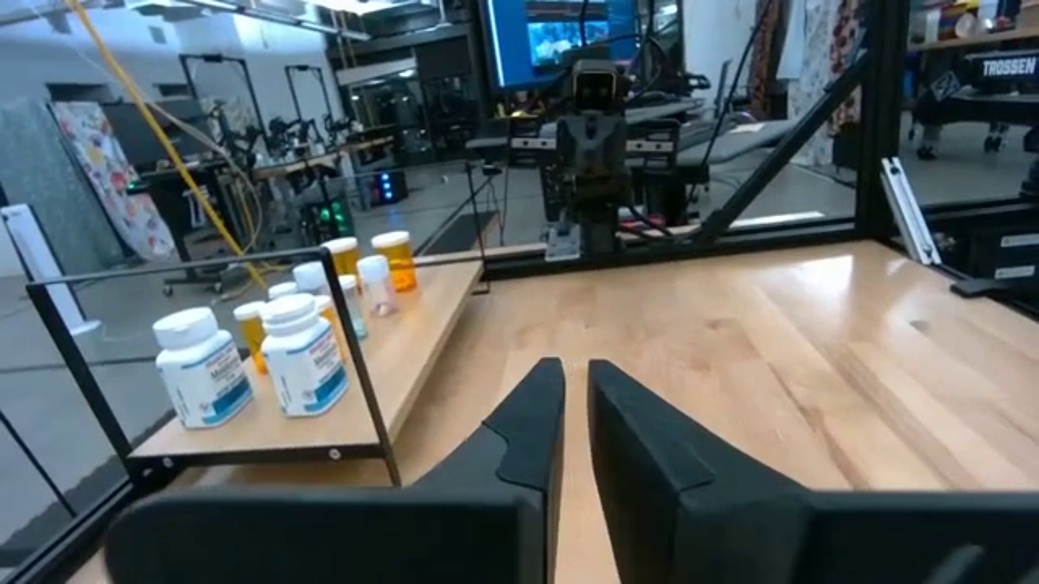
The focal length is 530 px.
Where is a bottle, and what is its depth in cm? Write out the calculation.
Location: (197, 362)
Edge pixels: (178, 312), (222, 422)
Size in the image = √((222 − 178)² + (422 − 312)²) = 118 px
True size ≈ 8.9 cm
Distance = focal length × true size ÷ size in the image = 530 × 8.9 ÷ 118 = 40.0 cm
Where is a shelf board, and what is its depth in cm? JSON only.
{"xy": [262, 435], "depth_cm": 37.2}
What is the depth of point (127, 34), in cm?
444.1
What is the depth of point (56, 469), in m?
2.040
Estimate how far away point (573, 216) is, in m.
0.758
